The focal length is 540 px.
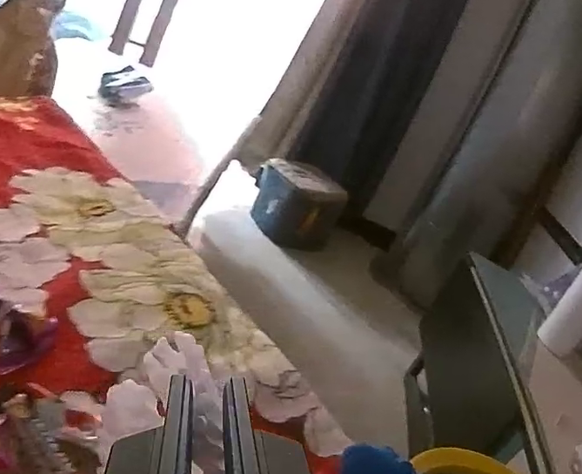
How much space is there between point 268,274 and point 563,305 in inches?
37.85

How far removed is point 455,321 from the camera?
1.342 meters

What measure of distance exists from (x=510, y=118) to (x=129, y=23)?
5.708 ft

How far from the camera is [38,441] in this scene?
0.719ft

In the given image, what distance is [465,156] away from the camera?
1905 millimetres

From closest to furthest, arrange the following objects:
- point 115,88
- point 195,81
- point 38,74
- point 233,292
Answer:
point 38,74 < point 115,88 < point 233,292 < point 195,81

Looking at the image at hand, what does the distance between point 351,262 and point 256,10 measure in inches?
60.12

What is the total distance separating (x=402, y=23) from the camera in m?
1.924

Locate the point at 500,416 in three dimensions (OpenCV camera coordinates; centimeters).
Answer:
(40.8, 33.0, 92.2)

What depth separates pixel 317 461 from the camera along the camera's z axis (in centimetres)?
32.7

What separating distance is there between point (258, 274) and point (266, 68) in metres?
1.243

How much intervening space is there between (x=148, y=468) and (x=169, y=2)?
2.553m

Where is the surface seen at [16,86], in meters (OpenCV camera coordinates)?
(-0.525, -0.302, 0.916)

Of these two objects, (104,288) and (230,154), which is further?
(230,154)

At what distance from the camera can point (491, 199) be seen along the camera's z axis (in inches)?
75.00

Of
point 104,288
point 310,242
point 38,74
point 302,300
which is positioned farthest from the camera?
point 310,242

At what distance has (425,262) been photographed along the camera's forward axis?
79.32 inches

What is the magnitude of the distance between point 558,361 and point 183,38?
2.291m

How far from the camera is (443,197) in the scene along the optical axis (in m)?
1.969

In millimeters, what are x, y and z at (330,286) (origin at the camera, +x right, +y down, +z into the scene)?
(140, 172, 1889)

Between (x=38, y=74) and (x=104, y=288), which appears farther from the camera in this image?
(x=38, y=74)

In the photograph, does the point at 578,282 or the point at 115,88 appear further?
the point at 115,88

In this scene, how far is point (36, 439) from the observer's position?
21.8cm
